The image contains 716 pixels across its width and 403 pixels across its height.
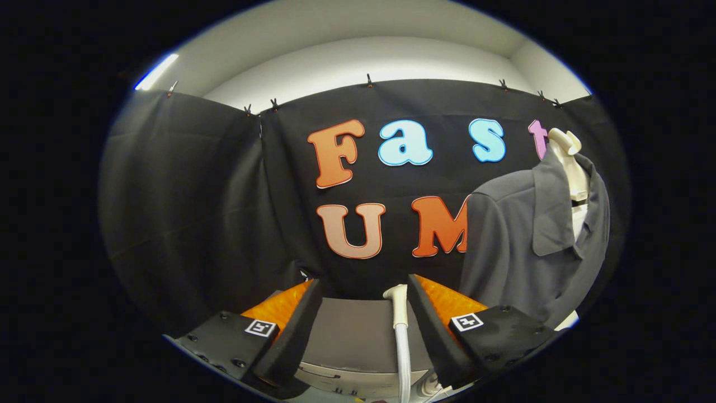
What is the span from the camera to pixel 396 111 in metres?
0.79

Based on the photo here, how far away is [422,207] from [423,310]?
2.578 ft

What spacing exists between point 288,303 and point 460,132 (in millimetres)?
967

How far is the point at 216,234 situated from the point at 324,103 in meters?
0.92

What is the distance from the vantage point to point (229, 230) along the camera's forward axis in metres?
0.63

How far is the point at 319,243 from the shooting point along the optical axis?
990mm

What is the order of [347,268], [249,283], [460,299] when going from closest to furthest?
1. [460,299]
2. [249,283]
3. [347,268]

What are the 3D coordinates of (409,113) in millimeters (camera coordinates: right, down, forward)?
(233, -526, 781)

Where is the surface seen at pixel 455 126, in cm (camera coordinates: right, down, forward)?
(46.2, -44.5, 73.9)

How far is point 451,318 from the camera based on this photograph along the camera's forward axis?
68mm

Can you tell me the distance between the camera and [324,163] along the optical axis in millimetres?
880

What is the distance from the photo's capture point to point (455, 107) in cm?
71.6

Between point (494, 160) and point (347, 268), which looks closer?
point (494, 160)

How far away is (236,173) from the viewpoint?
68.3 cm

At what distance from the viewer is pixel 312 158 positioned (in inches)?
34.65

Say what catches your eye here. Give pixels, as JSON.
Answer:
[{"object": "grey collared shirt", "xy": [526, 246]}, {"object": "cream mannequin", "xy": [568, 162]}]

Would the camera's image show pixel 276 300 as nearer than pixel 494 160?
Yes

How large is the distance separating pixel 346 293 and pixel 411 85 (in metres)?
1.47
